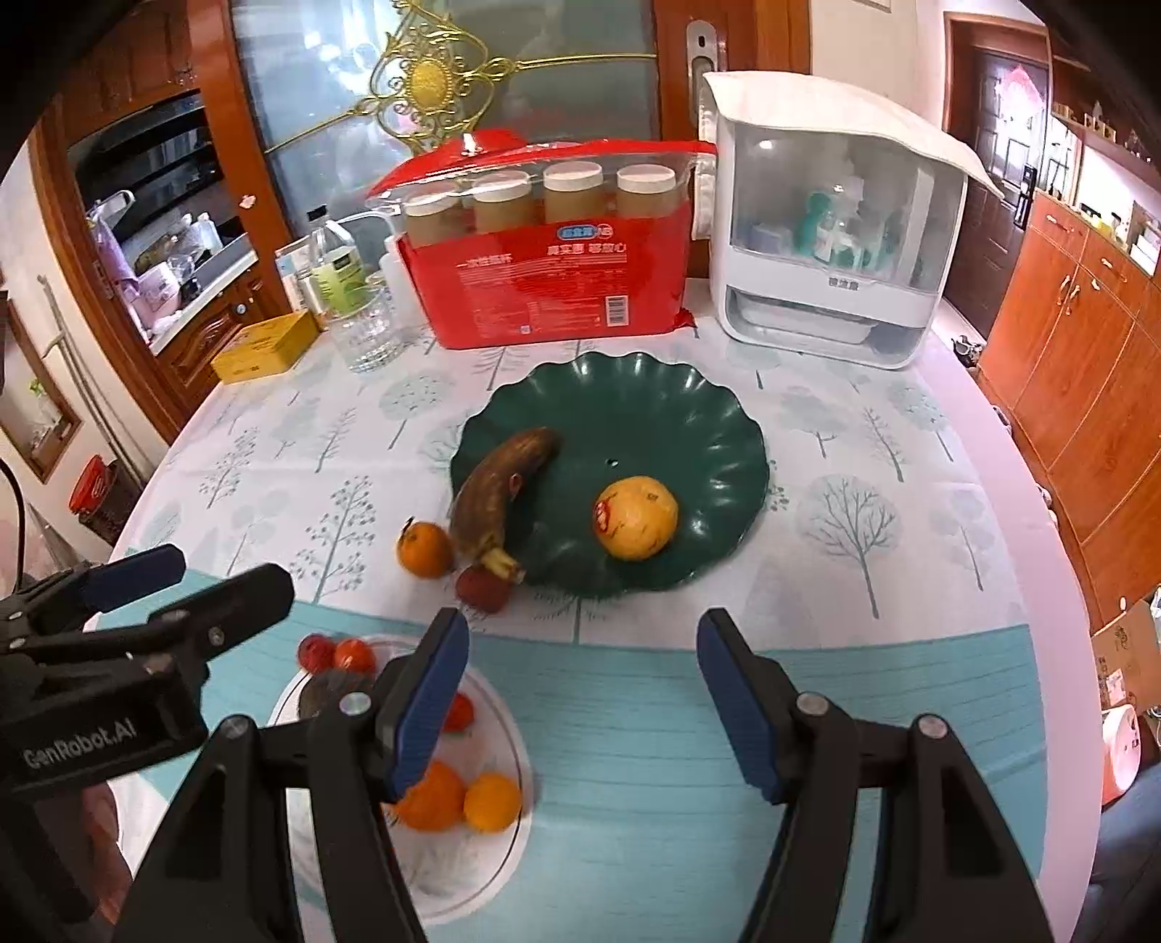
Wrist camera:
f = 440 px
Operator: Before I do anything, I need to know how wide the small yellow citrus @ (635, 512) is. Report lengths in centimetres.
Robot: About 5 centimetres across.
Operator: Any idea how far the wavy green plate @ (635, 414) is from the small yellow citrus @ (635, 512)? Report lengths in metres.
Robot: About 0.14 metres apart.
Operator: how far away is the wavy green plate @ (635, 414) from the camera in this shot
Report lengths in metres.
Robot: Approximately 0.38 metres.
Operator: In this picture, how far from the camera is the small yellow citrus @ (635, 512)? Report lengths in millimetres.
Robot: The camera is 260 millimetres from the small yellow citrus @ (635, 512).
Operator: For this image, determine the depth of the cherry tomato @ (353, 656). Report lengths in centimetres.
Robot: Roughly 25 centimetres from the viewpoint.
